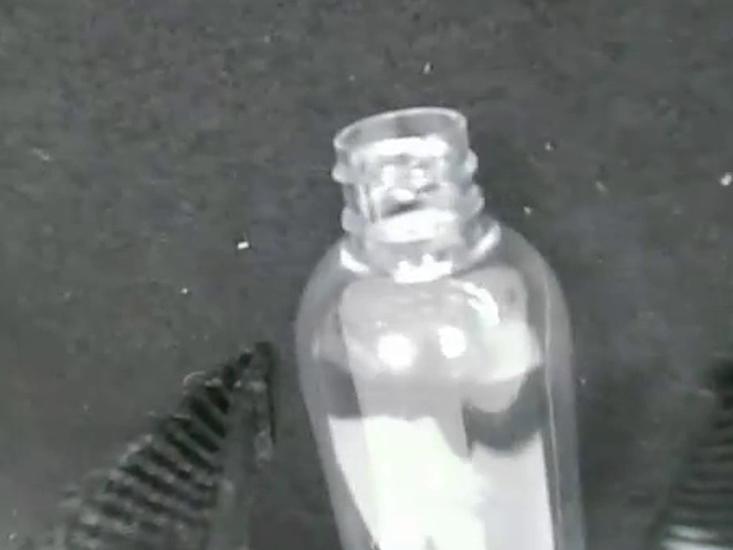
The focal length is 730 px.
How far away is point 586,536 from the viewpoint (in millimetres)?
155

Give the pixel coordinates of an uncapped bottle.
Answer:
(441, 422)

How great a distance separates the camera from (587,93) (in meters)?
0.116

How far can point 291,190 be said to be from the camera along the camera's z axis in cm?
12.6

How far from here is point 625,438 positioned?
14.7 cm

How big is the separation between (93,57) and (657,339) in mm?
109

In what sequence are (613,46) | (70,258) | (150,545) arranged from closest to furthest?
(150,545) → (613,46) → (70,258)

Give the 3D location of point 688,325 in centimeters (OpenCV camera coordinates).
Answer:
(5.8, 0.9, 13.5)

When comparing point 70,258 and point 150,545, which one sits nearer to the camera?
point 150,545

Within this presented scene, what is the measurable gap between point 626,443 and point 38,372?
0.118 metres

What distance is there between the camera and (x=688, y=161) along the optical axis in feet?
0.397

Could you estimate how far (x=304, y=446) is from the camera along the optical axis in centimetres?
14.6

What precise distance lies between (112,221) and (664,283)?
9.8 centimetres

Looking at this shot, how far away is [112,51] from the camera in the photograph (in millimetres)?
116

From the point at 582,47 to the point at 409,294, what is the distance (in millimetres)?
46

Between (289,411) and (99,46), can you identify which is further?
(289,411)

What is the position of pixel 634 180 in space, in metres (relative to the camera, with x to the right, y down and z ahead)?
(0.044, -0.016, 0.123)

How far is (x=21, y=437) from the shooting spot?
0.506 feet
